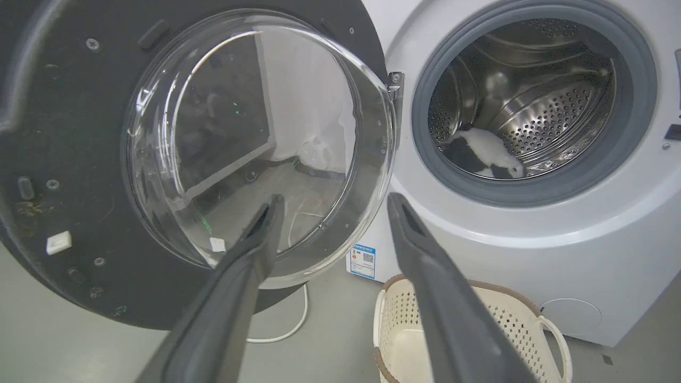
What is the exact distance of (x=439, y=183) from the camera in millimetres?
525

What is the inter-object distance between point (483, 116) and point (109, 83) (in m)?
0.85

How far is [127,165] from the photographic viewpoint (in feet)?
0.70

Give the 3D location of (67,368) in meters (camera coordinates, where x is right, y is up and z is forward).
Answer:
(-0.641, -0.431, 0.558)

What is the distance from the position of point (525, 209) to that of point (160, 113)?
1.885 ft

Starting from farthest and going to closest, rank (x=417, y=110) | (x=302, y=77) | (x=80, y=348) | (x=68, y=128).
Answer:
(x=80, y=348), (x=417, y=110), (x=302, y=77), (x=68, y=128)

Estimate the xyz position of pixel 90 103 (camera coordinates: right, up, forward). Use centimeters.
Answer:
(-19.1, 6.3, 19.0)

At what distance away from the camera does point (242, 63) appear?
0.779 feet

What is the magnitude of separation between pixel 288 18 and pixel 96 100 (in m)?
0.19

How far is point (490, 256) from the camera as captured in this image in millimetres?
529

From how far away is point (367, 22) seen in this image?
0.35 m

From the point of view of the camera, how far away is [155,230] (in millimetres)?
239

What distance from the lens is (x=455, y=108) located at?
783 millimetres

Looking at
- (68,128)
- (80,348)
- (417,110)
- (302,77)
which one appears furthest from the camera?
(80,348)

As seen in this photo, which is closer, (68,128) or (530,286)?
(68,128)

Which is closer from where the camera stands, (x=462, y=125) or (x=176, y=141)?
(x=176, y=141)

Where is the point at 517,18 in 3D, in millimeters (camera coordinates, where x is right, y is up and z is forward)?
(250, 235, 350)

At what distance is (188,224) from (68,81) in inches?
5.64

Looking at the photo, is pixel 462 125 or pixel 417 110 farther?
pixel 462 125

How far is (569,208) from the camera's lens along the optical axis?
1.459 ft

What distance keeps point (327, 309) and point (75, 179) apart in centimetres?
60.9

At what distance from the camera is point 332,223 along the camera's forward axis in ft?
1.18

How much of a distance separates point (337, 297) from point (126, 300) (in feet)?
1.78
